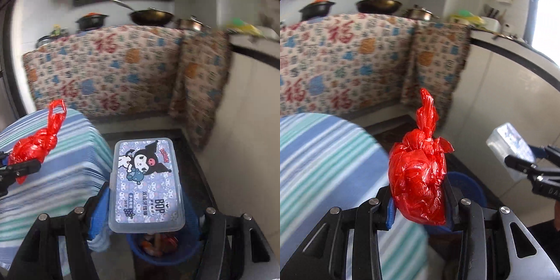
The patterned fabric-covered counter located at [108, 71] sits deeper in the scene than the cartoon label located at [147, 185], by 55 cm.
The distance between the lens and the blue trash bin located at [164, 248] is 44 cm.
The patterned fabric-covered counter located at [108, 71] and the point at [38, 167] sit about 65 cm from each other.
